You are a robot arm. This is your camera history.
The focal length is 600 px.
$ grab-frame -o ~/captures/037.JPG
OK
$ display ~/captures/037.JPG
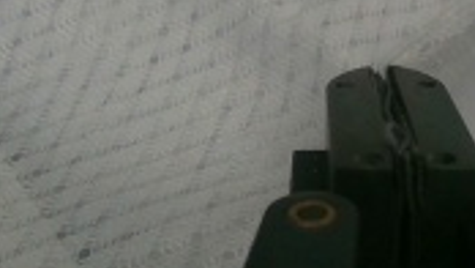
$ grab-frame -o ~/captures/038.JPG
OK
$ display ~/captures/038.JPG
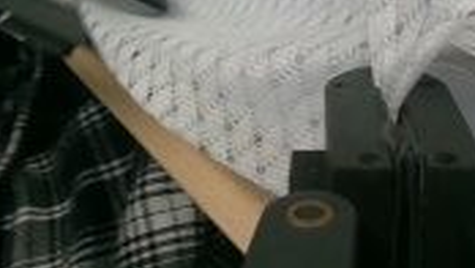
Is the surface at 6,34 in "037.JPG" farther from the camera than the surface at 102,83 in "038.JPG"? No
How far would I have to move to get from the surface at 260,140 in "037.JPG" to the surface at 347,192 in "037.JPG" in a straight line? 0.042 metres
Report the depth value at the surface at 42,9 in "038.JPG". 0.171 metres
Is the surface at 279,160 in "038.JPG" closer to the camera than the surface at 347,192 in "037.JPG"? No
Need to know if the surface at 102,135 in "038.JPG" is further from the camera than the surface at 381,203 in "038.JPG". Yes
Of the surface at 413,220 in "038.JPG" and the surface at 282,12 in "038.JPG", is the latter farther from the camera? Yes
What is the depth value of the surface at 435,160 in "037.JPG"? 0.077 metres
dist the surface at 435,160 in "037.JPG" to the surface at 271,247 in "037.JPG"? 0.026 metres
